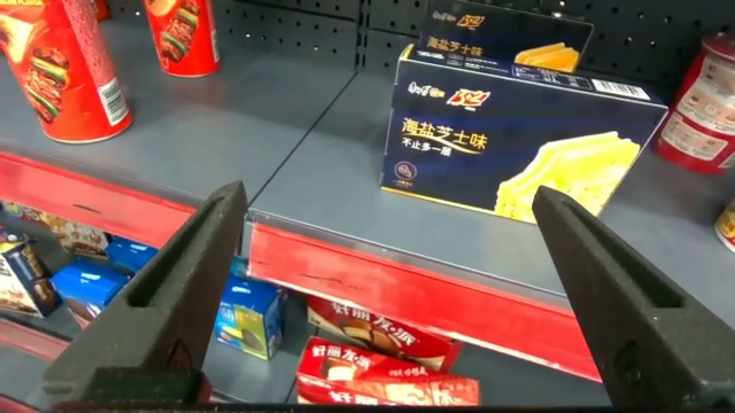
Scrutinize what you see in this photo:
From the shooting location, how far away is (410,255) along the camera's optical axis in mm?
255

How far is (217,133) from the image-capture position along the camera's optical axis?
348 millimetres

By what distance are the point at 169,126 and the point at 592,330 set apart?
36.7cm

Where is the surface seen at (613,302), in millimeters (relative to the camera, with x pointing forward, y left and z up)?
(82, -54, -21)

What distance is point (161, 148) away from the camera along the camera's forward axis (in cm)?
32.3

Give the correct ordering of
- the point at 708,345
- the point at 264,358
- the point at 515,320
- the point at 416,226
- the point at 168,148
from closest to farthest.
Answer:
1. the point at 708,345
2. the point at 515,320
3. the point at 416,226
4. the point at 168,148
5. the point at 264,358

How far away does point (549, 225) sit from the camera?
111 mm

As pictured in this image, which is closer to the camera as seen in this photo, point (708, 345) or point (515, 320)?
point (708, 345)

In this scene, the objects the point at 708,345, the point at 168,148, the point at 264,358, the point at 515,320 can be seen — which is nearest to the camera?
the point at 708,345

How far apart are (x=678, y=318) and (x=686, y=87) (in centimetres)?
41.9

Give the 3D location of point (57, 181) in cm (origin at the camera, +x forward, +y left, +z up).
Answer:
(29.9, 24.7, 1.9)

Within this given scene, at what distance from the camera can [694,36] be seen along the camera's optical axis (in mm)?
385

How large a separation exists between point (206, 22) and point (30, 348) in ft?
2.081

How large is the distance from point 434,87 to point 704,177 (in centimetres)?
31.6

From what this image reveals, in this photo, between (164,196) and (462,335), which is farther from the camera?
(164,196)

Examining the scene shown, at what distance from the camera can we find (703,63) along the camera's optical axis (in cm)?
35.2

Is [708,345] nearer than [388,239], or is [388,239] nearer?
[708,345]

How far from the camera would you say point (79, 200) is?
0.300 metres

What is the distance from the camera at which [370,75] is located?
0.484 metres

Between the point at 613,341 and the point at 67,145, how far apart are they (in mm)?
392

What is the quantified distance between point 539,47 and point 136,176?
0.400 m

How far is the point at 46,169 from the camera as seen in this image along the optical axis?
0.300 meters

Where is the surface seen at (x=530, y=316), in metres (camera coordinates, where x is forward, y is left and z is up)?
(0.240, -0.105, -0.071)
